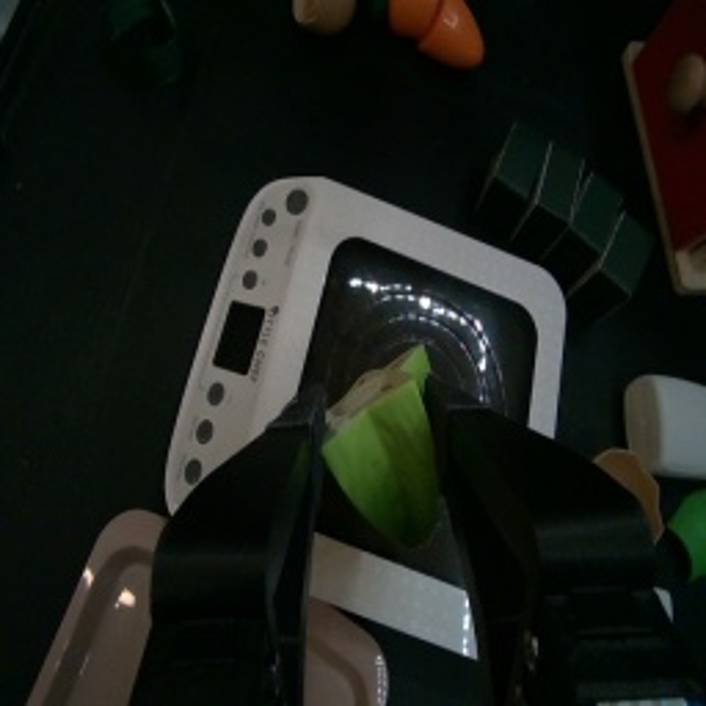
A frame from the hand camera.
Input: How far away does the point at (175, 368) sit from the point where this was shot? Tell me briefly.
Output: Around 8.1 inches.
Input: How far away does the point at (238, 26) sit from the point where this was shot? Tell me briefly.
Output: Around 10.3 inches.
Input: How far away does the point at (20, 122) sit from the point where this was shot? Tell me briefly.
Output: Around 9.0 inches.
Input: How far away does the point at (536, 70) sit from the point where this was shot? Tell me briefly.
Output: Around 11.0 inches.
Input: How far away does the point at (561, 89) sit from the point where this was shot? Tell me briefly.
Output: Around 10.9 inches.
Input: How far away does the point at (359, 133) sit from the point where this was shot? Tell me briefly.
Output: Around 9.9 inches.
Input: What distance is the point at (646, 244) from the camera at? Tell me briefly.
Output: That's 8.6 inches.
